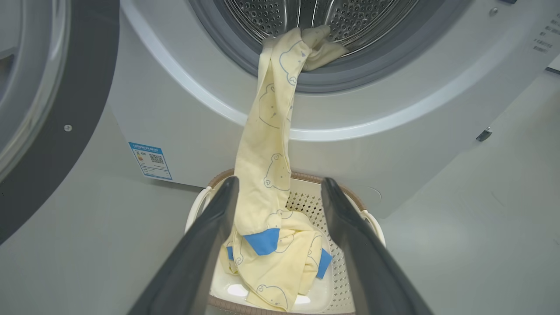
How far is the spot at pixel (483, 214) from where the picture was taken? 64.5 centimeters.
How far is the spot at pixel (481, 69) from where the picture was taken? 25.7 centimeters.
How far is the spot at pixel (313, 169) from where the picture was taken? 41.2 centimeters.
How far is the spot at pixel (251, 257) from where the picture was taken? 38.9 centimeters.
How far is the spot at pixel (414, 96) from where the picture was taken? 30.4 centimeters.
